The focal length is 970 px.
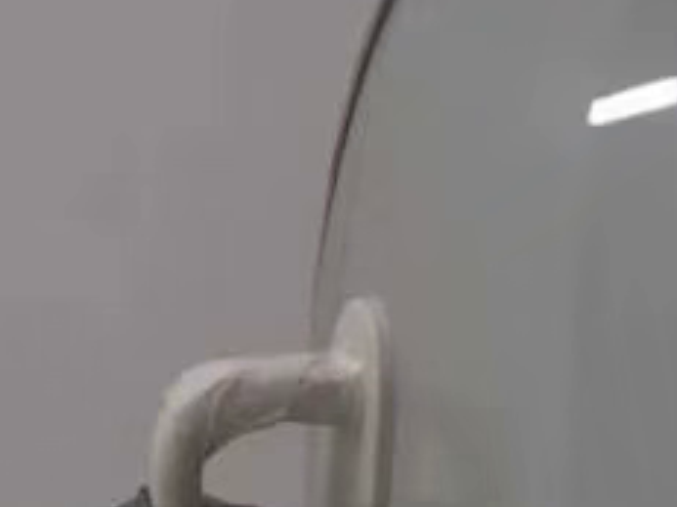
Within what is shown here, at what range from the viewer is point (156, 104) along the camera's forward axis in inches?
23.91

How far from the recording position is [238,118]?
60.4 cm

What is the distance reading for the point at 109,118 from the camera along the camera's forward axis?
60.8 centimetres

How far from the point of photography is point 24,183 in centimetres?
60.2

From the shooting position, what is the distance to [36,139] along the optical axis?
0.61m

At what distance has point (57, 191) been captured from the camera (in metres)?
0.60

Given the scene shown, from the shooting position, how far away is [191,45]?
0.62 meters
